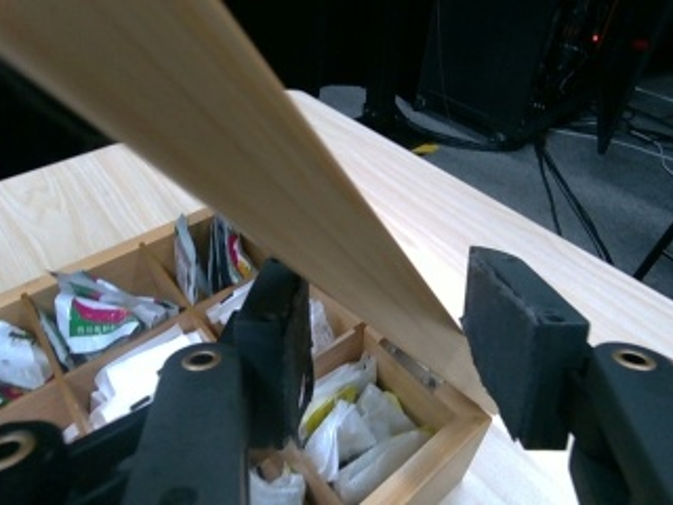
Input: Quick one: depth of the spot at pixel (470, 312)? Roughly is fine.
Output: 9 cm
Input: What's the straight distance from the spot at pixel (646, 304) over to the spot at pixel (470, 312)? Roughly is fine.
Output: 35 cm
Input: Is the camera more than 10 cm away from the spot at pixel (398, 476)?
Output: yes
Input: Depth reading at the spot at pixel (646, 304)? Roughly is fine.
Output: 36 cm
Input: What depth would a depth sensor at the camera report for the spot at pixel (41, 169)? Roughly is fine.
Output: 49 cm
